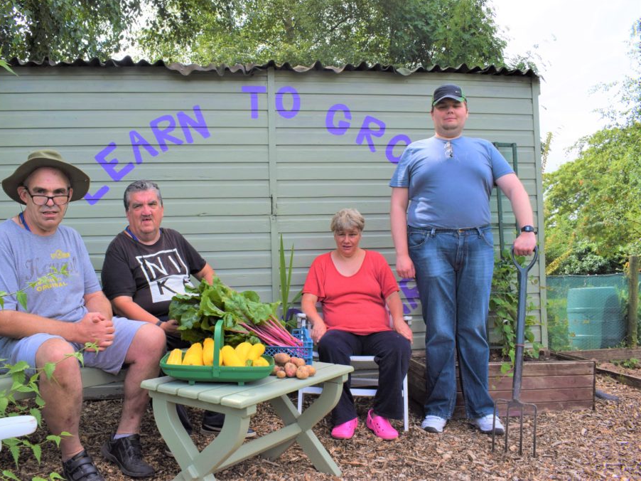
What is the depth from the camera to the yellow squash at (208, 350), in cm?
238.3
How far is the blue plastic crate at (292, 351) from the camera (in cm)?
274.4
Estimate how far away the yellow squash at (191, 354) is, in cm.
240.0
